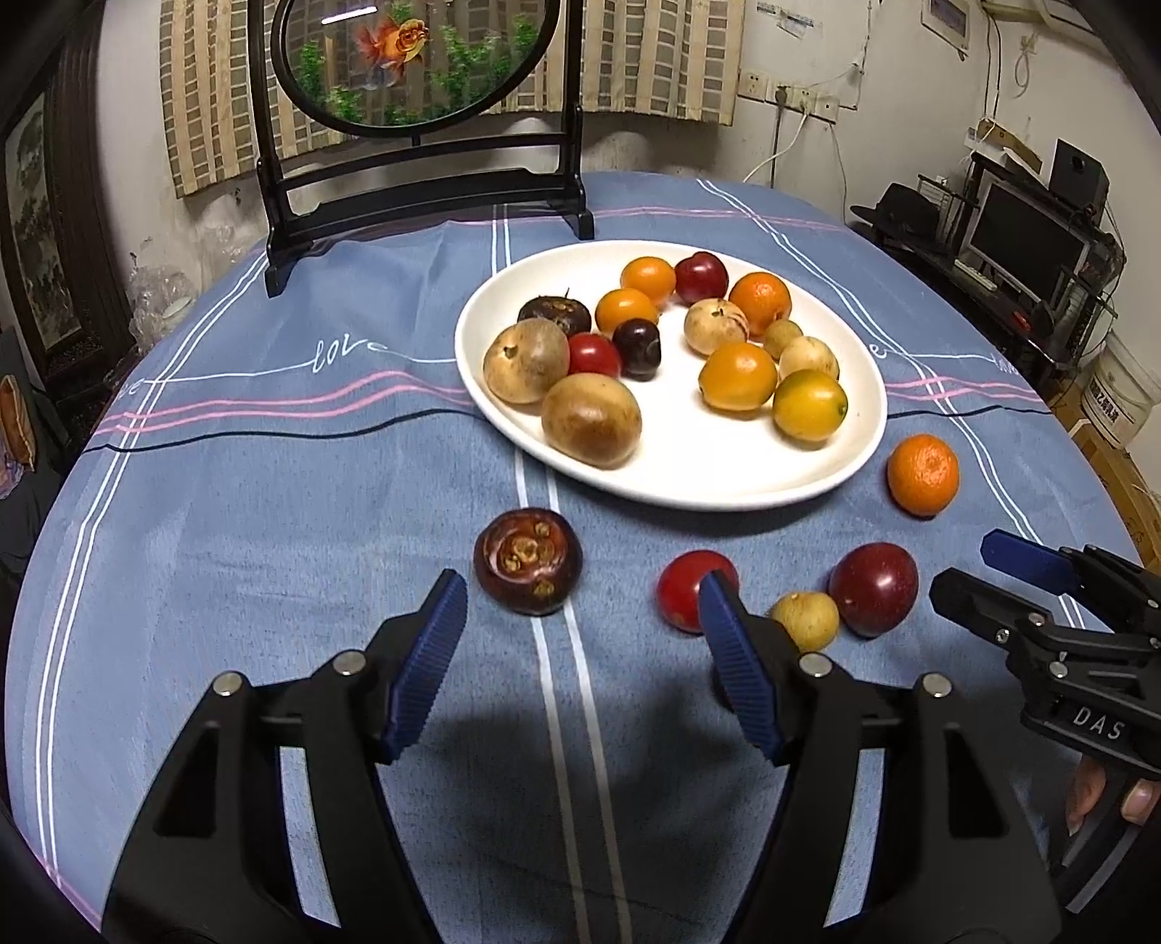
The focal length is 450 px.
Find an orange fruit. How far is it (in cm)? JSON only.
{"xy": [921, 467], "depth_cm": 18.4}
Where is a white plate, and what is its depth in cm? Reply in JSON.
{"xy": [695, 457], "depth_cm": 21.3}
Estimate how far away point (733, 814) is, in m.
0.109
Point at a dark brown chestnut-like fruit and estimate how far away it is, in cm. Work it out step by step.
Location: (526, 558)
Edges: (483, 530), (573, 587)
Apparent span = sqrt((573 - 483)^2 + (587 - 530)^2) = 107 px
Real span: about 4.0 cm
Distance from the camera = focal length * real span / apparent span = 450 * 4.0 / 107 = 16.8 cm
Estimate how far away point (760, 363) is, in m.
0.212
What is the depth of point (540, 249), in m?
0.403
